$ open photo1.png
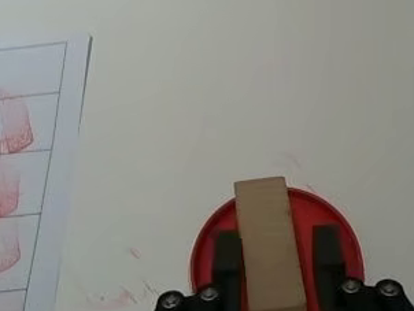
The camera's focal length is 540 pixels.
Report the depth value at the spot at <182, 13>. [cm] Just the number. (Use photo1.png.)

30.3

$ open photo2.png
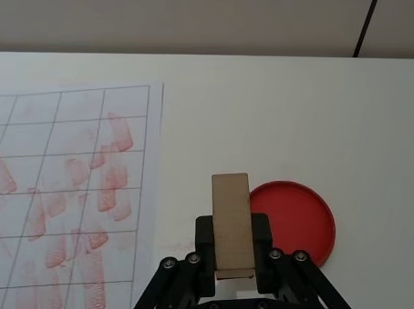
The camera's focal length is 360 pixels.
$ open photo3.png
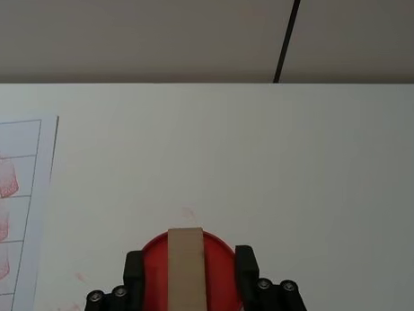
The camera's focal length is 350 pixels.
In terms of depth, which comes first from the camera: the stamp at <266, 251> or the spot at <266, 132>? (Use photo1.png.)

stamp at <266, 251>

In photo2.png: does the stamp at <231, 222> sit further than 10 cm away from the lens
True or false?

true

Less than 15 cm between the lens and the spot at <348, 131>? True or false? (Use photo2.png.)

false

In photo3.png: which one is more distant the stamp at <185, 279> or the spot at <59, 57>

spot at <59, 57>

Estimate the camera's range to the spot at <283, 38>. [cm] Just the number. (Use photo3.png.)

29.1

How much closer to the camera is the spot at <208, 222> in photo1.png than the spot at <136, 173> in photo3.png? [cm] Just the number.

3.5

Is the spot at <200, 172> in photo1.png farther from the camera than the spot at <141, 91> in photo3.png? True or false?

false

